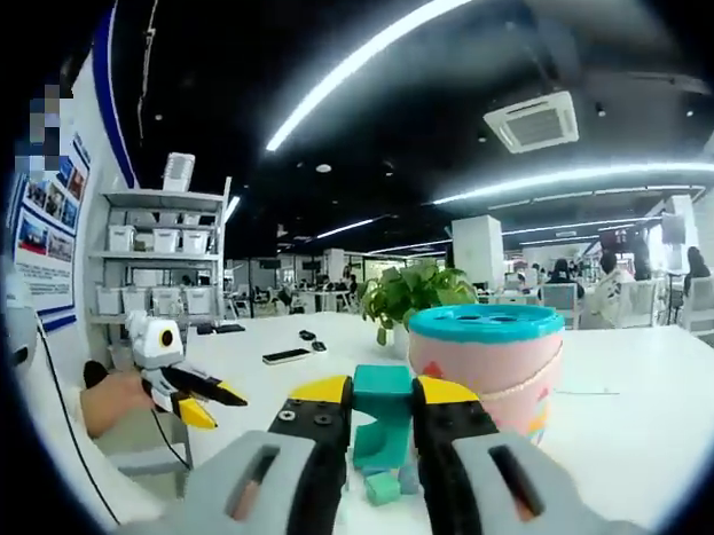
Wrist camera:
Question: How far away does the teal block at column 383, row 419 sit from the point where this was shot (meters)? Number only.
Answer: 0.100

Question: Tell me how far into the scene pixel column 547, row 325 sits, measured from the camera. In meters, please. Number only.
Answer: 0.170

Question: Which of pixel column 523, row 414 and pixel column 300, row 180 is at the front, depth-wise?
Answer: pixel column 523, row 414

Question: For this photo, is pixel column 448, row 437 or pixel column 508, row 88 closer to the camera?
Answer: pixel column 448, row 437

